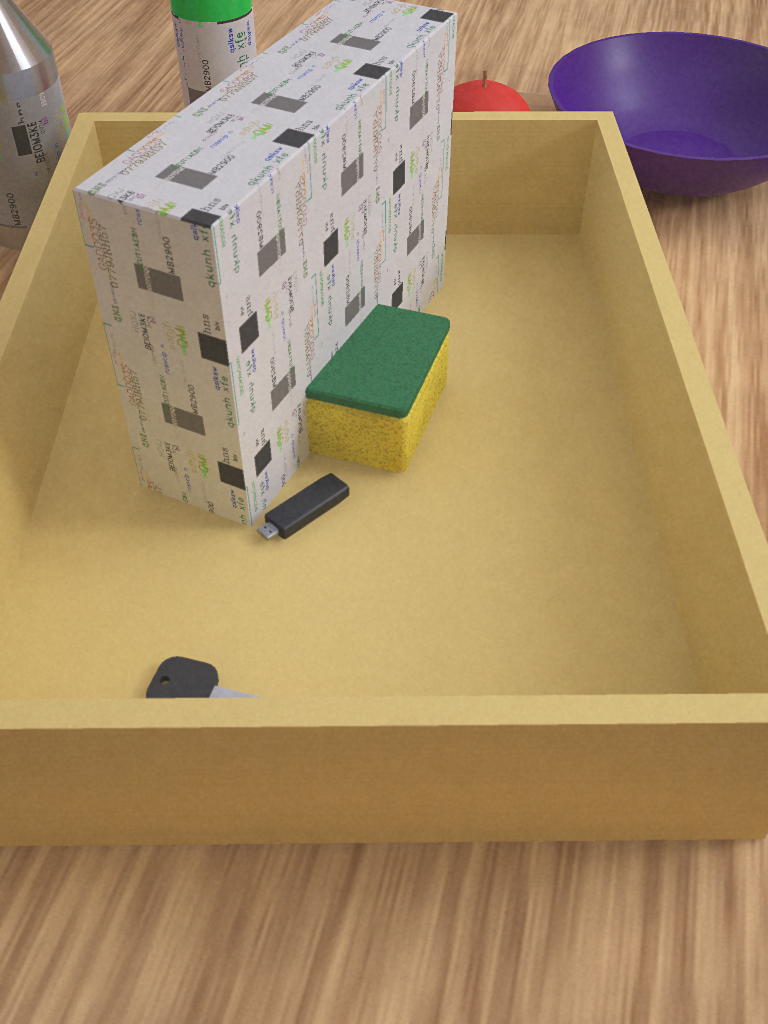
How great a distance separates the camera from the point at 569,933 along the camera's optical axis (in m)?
0.344

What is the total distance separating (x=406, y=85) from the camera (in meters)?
0.461

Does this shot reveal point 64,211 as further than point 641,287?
Yes

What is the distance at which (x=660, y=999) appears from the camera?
329 mm

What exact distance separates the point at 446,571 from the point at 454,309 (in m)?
0.191

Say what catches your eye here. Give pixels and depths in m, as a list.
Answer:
- box [270, 242]: 0.396 m
- plug [304, 507]: 0.462 m

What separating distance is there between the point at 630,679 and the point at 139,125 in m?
0.403

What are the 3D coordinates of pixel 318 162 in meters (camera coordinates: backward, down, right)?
(-0.410, -0.137, -0.026)

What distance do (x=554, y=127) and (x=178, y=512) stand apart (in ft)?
1.010

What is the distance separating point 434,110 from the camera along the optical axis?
1.638ft

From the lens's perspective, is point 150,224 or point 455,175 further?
point 455,175

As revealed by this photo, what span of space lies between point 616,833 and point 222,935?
0.452 ft

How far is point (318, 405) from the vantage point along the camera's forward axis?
1.550 ft

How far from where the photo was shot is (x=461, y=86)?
642mm

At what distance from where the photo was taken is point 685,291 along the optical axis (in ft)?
1.964

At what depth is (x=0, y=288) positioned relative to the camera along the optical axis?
0.599m

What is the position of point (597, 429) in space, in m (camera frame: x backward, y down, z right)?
(-0.510, -0.040, 0.104)

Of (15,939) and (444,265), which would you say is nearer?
(15,939)
